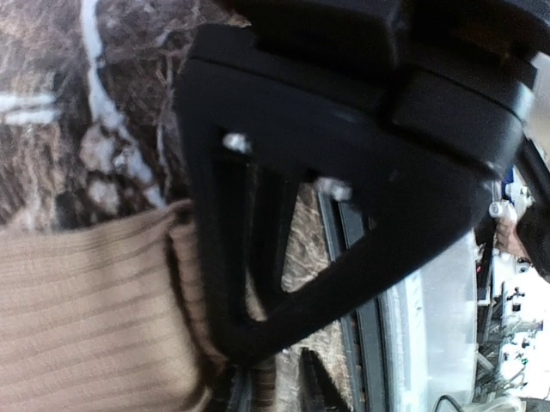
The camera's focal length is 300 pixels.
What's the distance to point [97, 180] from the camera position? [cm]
7.6 centimetres
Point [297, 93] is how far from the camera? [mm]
51 millimetres
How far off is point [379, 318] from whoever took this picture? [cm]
17.7 centimetres
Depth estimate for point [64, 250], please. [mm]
67 millimetres
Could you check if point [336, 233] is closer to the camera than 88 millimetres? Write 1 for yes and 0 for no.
0
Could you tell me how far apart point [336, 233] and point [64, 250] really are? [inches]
4.9 inches
